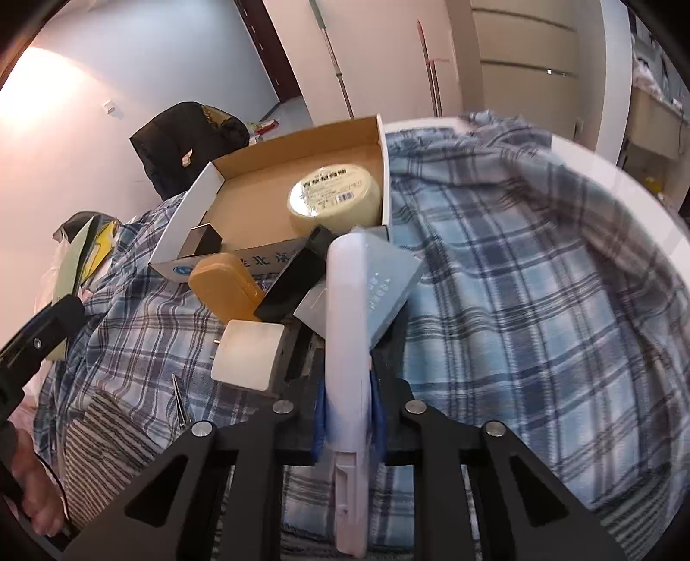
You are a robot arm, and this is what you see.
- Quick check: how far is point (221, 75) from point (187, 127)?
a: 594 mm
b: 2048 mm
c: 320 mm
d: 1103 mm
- b
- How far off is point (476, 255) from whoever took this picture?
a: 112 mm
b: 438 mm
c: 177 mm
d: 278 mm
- c
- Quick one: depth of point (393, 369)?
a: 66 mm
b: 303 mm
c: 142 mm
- c
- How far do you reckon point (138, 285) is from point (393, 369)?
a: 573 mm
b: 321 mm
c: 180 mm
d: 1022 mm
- b
